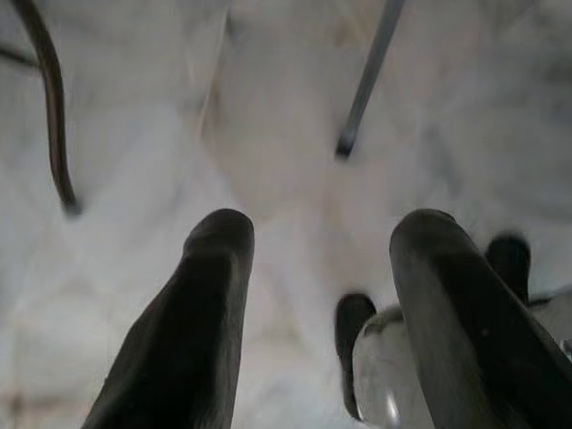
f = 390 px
measured depth of the tiled floor at column 273, row 109 = 612 mm.
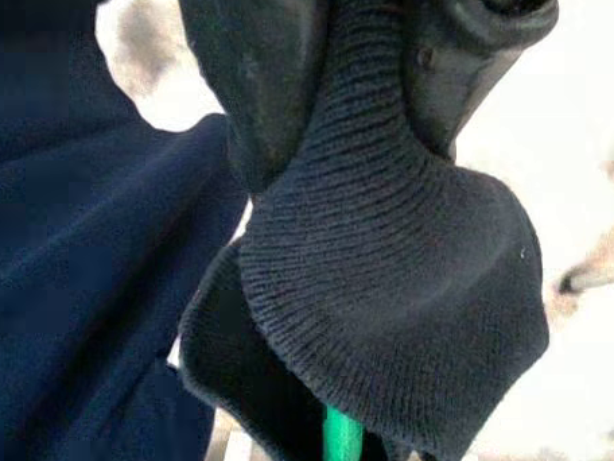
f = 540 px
measured depth of the spot at column 587, row 286 = 820 mm.
